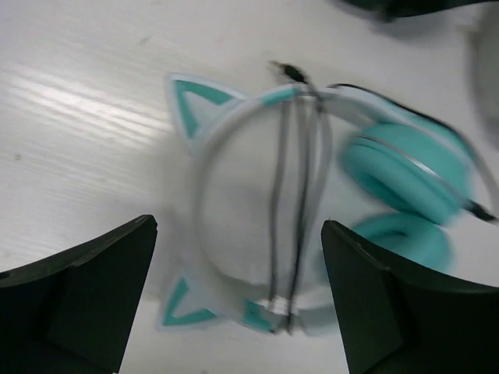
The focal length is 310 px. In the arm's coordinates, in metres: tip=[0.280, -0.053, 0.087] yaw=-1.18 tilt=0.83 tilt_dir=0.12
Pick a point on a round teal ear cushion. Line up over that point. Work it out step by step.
Round teal ear cushion: pixel (408, 235)
Going straight down, the gripper lands at: (211, 202)
Error right in the image ≈ 0.126 m
Error up in the image ≈ -0.020 m
Image right, in the arm's axes = (cos(yaw), sin(yaw)) = (cos(-1.18), sin(-1.18)) = (0.381, -0.925)
Image up, in the arm's axes = (-sin(yaw), cos(yaw)) = (0.925, 0.381)
Move = error right · image right + error up · image up = 0.126 · (0.381, -0.925) + (-0.020) · (0.925, 0.381) = (0.030, -0.124) m
Goal = tip + move = (0.280, -0.053) + (0.030, -0.124) = (0.310, -0.177) m
Length of the move = √(0.030² + (-0.124)²) = 0.128 m
Already lined up (within 0.02 m)? 0.128 ≥ 0.02, so no
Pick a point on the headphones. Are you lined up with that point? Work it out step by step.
Headphones: pixel (409, 160)
Going straight down, the gripper lands at: (211, 202)
Error right in the image ≈ 0.112 m
Error up in the image ≈ 0.032 m
Image right, in the arm's axes = (cos(yaw), sin(yaw)) = (cos(-1.18), sin(-1.18)) = (0.381, -0.925)
Image up, in the arm's axes = (-sin(yaw), cos(yaw)) = (0.925, 0.381)
Move = error right · image right + error up · image up = 0.112 · (0.381, -0.925) + 0.032 · (0.925, 0.381) = (0.072, -0.091) m
Goal = tip + move = (0.280, -0.053) + (0.072, -0.091) = (0.352, -0.144) m
Length of the move = √(0.072² + (-0.091)²) = 0.116 m
Lined up (within 0.02 m)? 0.116 ≥ 0.02, so no
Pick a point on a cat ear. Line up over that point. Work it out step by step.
Cat ear: pixel (198, 99)
Going straight down, the gripper lands at: (211, 202)
Error right in the image ≈ -0.011 m
Error up in the image ≈ 0.071 m
Image right, in the arm's axes = (cos(yaw), sin(yaw)) = (cos(-1.18), sin(-1.18)) = (0.381, -0.925)
Image up, in the arm's axes = (-sin(yaw), cos(yaw)) = (0.925, 0.381)
Move = error right · image right + error up · image up = -0.011 · (0.381, -0.925) + 0.071 · (0.925, 0.381) = (0.061, 0.037) m
Goal = tip + move = (0.280, -0.053) + (0.061, 0.037) = (0.341, -0.016) m
Length of the move = √(0.061² + 0.037²) = 0.071 m
Already lined up (within 0.02 m)? 0.071 ≥ 0.02, so no
